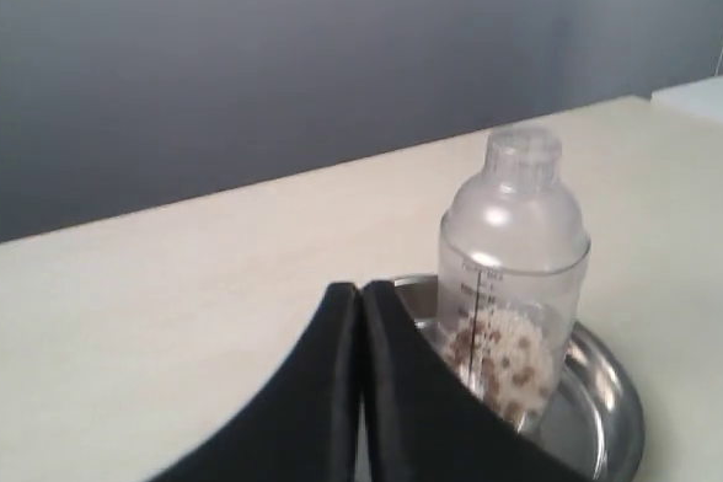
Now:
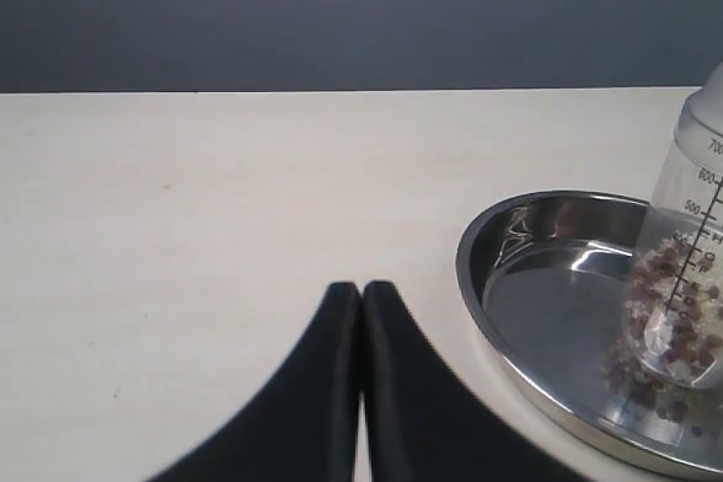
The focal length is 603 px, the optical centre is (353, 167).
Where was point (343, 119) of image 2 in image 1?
[163, 244]
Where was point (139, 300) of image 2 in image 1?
out of view
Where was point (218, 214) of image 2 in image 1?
[36, 402]
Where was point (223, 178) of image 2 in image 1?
[37, 354]
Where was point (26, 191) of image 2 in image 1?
out of view
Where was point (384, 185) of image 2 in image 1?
[212, 313]
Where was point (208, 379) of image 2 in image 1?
out of view
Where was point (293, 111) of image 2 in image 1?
[108, 246]
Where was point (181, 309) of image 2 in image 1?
out of view
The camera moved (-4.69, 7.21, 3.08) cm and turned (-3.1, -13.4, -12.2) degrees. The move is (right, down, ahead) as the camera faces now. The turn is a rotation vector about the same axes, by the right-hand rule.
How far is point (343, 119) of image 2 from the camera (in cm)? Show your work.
In image 1: (163, 244)
Lens distortion: small
Without the rotation = (163, 244) rotated by (3.1, 13.4, 12.2) degrees = (302, 183)
Disparity in y = 183 - 119 = 64 px
Pixels from centre = 183 - 167 = 16 px
Depth = (focal length * move down - pixels from centre * move ahead) / disparity = (603 * 7.21 - 16 * 3.08) / 64 = (4347.63 - 49.28) / 64 = 4298.35 / 64 = 67.2 cm
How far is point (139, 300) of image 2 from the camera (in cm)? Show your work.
In image 1: out of view, so can't triangulate
Depth ≈ 39.9 cm
